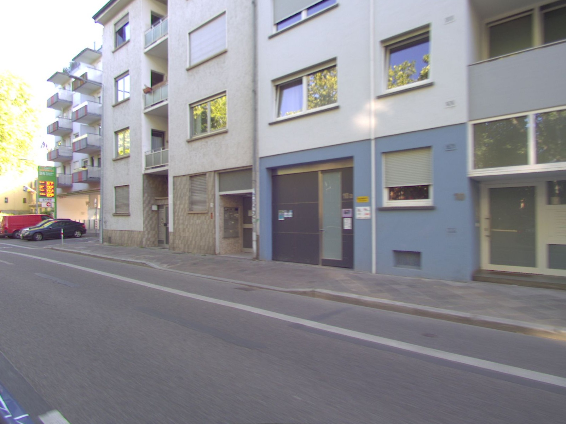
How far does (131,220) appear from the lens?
56.7 ft

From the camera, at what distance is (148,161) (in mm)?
16492

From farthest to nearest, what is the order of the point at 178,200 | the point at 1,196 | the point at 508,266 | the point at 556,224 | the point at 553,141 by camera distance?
1. the point at 1,196
2. the point at 178,200
3. the point at 508,266
4. the point at 556,224
5. the point at 553,141

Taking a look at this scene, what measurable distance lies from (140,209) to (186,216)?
12.5 feet

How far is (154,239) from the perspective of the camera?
1705 centimetres

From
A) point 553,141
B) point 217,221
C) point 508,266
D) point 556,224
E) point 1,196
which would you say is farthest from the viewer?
point 1,196

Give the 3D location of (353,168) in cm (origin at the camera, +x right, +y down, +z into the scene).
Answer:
(191, -115, 968)

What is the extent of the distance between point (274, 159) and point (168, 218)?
7682mm

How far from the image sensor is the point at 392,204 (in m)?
8.84

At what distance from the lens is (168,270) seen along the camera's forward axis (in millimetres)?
11092

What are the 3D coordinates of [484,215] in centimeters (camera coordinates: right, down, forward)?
(474, 8, 848)

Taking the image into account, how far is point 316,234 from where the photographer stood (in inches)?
415

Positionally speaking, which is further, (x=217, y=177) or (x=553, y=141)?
(x=217, y=177)

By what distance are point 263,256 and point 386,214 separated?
4.38 metres

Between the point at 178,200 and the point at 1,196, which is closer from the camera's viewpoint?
the point at 178,200

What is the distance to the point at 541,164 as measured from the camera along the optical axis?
22.6 ft

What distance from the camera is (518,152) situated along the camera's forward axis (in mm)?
7131

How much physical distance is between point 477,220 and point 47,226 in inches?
1122

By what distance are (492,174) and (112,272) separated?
1030 centimetres

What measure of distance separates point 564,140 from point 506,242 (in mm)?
2485

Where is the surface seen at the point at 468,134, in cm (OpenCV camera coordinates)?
(394, -161, 764)

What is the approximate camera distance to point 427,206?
27.2 ft

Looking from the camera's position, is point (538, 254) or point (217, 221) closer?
point (538, 254)
